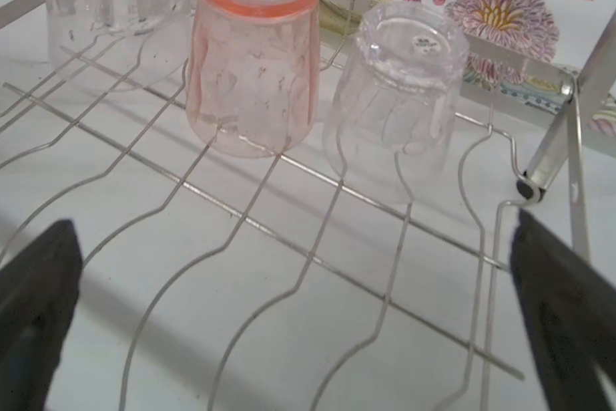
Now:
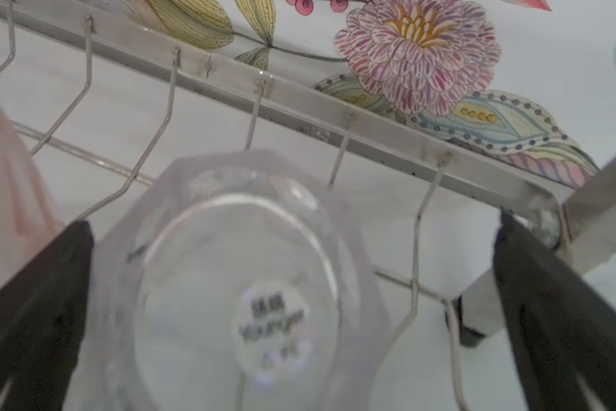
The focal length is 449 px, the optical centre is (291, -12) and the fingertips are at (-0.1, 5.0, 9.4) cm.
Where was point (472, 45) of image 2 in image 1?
[538, 28]
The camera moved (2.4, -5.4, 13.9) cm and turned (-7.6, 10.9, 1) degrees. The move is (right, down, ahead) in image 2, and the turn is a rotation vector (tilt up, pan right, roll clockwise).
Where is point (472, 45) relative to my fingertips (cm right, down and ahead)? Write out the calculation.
In image 1: (538, 28)
Lens distortion: small
Without the rotation = (538, 28) rotated by (7.6, -10.9, -1) degrees = (436, -36)
Parallax in y = -36 - 45 = -81 px
Pixels from centre = -36 - (-12) = -24 px
Depth = (focal length * move down - pixels from centre * move ahead) / parallax = (449 * (-5.4) - (-24) * 13.9) / (-81) = (-2424.6 - (-333.6)) / (-81) = -2091 / (-81) = 25.8 cm
Right of the camera ~ 10.5 cm
Down from the camera ~ 3.1 cm
Offset = (right, down, depth) - fingertips = (10.5, 3.1, 25.8) - (-0.1, 5.0, 9.4) = (10.6, -1.9, 16.4) cm
Between the fingers? no
